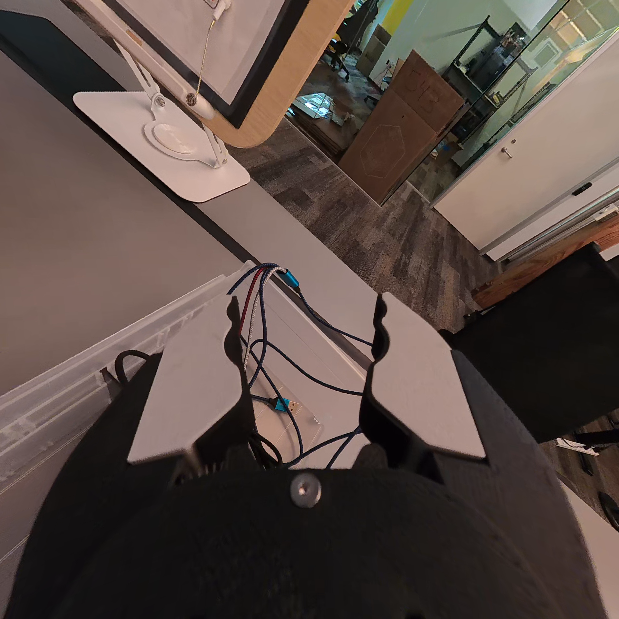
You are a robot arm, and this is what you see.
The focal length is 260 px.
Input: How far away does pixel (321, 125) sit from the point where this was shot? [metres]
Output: ~2.52 meters.
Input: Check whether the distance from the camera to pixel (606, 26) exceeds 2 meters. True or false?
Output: True.
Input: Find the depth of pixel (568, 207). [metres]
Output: ~2.92 meters.
